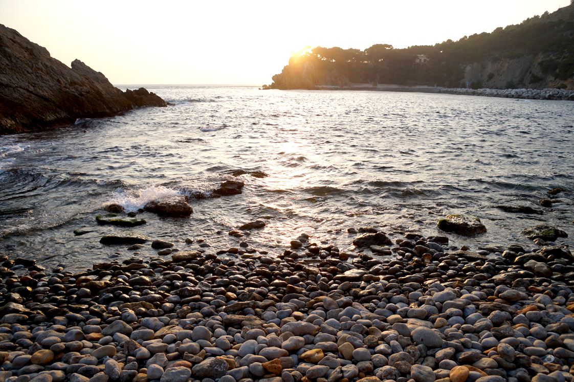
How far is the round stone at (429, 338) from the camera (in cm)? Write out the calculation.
Edge pixels: (411, 331), (442, 342)
Actual span ~ 33.3 cm
Apparent span = sqrt((442 - 411)**2 + (342 - 331)**2) = 33 px
Focal length ~ 310 px
Depth = focal length * actual span / apparent span = 310 * 33.3 / 33 = 312.8 cm
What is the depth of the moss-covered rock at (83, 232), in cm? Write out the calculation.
Edge pixels: (73, 233), (91, 230)
Actual span ~ 35.2 cm
Apparent span = sqrt((91 - 73)**2 + (233 - 230)**2) = 18 px
Depth = focal length * actual span / apparent span = 310 * 35.2 / 18 = 606.2 cm
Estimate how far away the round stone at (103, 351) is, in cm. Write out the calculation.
Edge pixels: (91, 354), (116, 350)
Actual span ~ 24.1 cm
Apparent span = sqrt((116 - 91)**2 + (354 - 350)**2) = 25 px
Depth = focal length * actual span / apparent span = 310 * 24.1 / 25 = 298.8 cm
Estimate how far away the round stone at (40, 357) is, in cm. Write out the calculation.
Edge pixels: (31, 356), (54, 356)
Actual span ~ 21.1 cm
Apparent span = 54 - 31 = 23 px
Depth = focal length * actual span / apparent span = 310 * 21.1 / 23 = 284.4 cm
